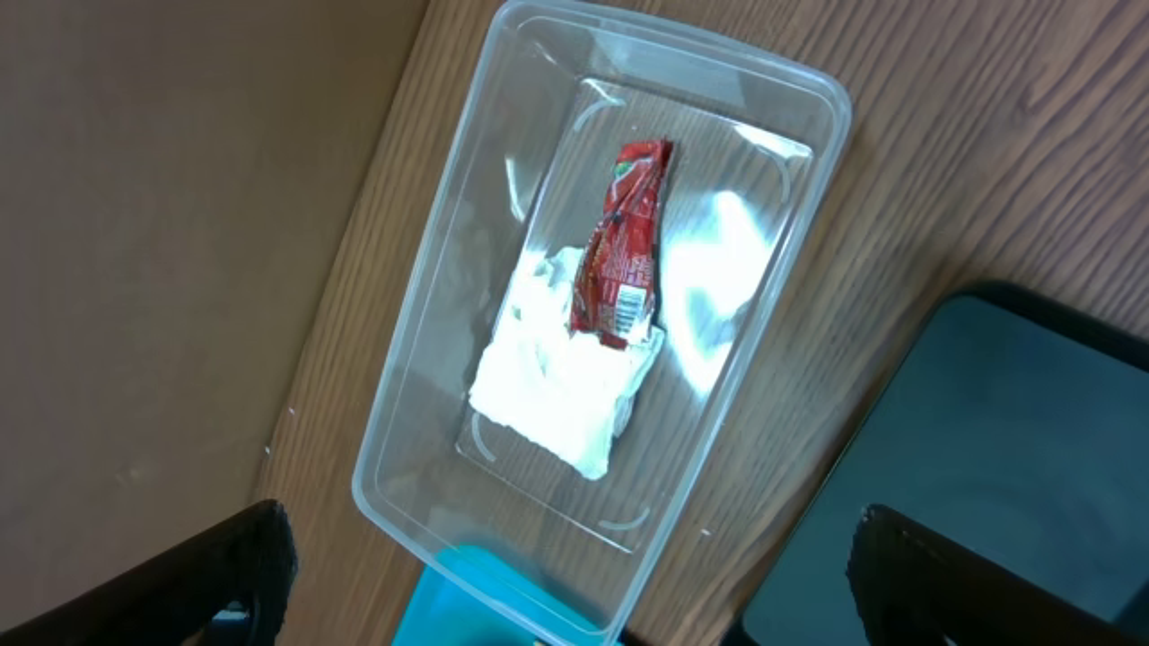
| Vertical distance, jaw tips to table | 29.0 centimetres. |
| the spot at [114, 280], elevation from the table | 16.4 centimetres. |
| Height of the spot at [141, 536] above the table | 9.7 centimetres. |
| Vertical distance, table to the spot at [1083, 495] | 0.0 centimetres. |
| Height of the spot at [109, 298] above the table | 16.4 centimetres. |
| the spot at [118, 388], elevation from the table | 14.5 centimetres. |
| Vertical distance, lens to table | 37.4 centimetres. |
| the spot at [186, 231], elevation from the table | 13.0 centimetres. |
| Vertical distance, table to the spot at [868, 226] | 0.0 centimetres. |
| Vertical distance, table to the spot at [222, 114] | 12.9 centimetres. |
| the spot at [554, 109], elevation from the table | 2.0 centimetres. |
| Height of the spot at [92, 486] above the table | 14.5 centimetres. |
